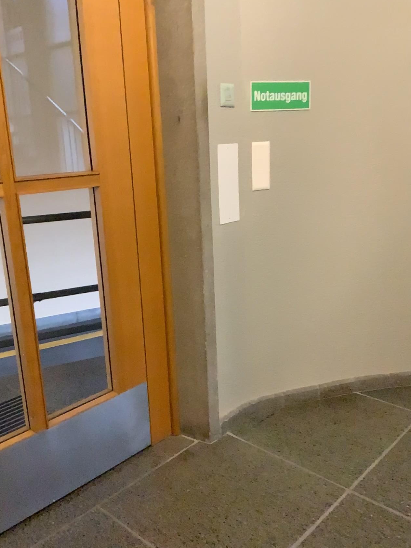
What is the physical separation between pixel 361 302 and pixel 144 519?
1.48 meters

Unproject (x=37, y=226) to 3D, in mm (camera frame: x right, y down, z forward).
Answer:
(-940, -263, 2899)

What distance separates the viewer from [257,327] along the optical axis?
248cm

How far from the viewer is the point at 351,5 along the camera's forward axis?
229 centimetres

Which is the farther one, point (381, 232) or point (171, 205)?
point (381, 232)

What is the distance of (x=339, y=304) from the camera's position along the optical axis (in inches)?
103

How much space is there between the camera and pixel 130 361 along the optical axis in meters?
2.20

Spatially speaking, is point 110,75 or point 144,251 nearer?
point 110,75

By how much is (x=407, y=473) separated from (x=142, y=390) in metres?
1.14

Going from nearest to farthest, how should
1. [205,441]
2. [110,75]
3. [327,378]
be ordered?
1. [110,75]
2. [205,441]
3. [327,378]

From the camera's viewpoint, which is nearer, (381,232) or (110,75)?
(110,75)

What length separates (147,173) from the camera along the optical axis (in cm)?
209

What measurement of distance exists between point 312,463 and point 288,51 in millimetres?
1753

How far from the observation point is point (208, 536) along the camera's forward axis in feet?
5.88

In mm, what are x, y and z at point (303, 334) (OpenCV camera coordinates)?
(488, 301, 2594)

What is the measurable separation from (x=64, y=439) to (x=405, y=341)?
1797 millimetres

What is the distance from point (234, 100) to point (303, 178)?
49 cm

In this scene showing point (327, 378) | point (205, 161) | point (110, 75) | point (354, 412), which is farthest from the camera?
point (327, 378)

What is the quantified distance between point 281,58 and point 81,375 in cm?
199

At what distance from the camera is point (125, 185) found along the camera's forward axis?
1989 mm

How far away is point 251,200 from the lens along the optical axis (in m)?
2.31

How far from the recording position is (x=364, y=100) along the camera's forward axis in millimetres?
2390

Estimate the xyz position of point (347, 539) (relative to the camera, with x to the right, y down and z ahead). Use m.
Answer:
(0.48, 0.90, 1.76)
